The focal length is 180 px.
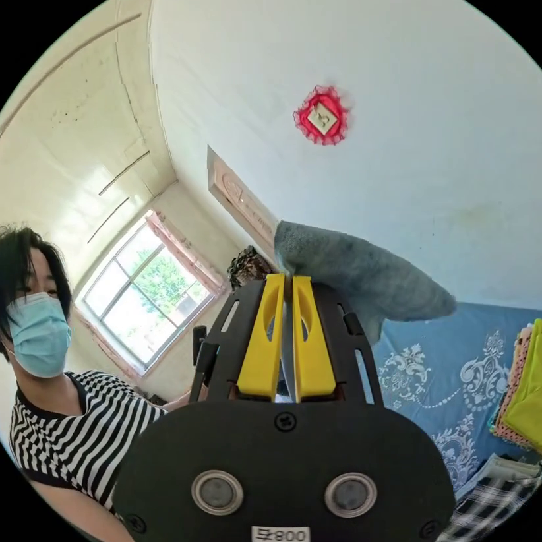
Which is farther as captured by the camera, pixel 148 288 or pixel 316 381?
pixel 148 288

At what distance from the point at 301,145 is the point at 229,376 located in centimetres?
113.3

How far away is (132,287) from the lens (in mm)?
3244

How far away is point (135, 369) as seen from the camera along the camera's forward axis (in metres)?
2.88

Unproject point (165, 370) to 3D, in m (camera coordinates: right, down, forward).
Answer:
(-2.169, 1.978, 3.071)

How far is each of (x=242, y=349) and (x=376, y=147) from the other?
87.3 centimetres

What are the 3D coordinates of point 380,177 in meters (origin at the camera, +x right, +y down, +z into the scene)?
(0.481, -0.428, 0.678)

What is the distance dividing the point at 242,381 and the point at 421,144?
0.82m

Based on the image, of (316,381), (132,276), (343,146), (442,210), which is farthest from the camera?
(132,276)

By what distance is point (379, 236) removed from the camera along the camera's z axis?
0.92 m

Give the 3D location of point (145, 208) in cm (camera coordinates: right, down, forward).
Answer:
(-276.5, -139.1, 341.0)

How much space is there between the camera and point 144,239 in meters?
3.42

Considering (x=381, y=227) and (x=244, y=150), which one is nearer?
(x=381, y=227)

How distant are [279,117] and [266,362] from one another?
1180mm

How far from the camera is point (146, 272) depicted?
132.01 inches

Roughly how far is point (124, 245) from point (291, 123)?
4073mm

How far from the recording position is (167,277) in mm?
3451

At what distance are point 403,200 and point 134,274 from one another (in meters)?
4.33

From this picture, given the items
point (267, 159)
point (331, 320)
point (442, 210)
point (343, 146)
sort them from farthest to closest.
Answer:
point (267, 159) > point (343, 146) > point (442, 210) > point (331, 320)

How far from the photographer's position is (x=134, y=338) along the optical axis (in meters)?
3.10

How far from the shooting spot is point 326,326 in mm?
79

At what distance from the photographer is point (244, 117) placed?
1.01 m

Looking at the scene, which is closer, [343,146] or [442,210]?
[442,210]
